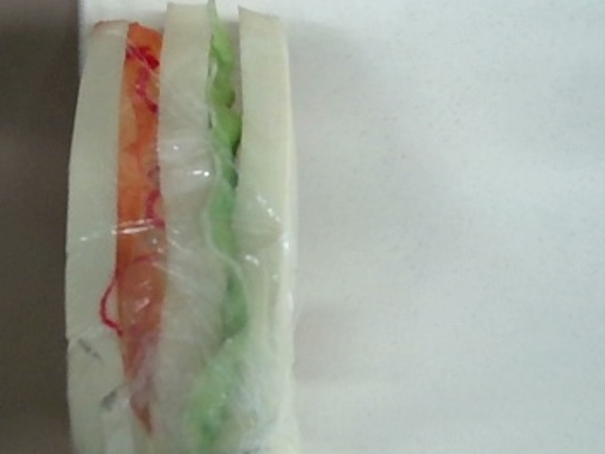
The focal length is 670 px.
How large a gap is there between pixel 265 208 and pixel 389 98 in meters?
0.089

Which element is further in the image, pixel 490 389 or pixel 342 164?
pixel 490 389

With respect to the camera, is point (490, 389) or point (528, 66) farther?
point (490, 389)

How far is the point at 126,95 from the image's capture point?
0.141 m

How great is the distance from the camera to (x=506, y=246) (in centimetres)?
22.6

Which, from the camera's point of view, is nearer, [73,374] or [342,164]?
[73,374]

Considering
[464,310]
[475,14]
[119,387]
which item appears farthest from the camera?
[464,310]

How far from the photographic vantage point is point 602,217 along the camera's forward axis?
22.6 cm

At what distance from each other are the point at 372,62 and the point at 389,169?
34mm

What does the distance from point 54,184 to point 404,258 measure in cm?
11.5

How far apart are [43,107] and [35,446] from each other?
0.400 feet

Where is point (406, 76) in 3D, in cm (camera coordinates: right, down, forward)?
(3.2, -4.6, 20.4)

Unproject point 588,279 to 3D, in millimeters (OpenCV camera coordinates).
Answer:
(99, 18, 233)

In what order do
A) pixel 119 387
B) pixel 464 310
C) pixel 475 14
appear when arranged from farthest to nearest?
pixel 464 310 > pixel 475 14 > pixel 119 387

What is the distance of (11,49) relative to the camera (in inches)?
7.55

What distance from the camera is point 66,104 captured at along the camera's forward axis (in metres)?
0.198

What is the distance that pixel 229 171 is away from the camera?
13.4 cm

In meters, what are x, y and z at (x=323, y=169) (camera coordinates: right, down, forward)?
(0.007, -0.018, 0.210)

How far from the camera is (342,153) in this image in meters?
0.209

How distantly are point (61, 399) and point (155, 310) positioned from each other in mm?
135

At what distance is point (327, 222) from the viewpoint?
217mm

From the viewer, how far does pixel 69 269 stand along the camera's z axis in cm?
12.5

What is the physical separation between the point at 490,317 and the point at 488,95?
0.254ft
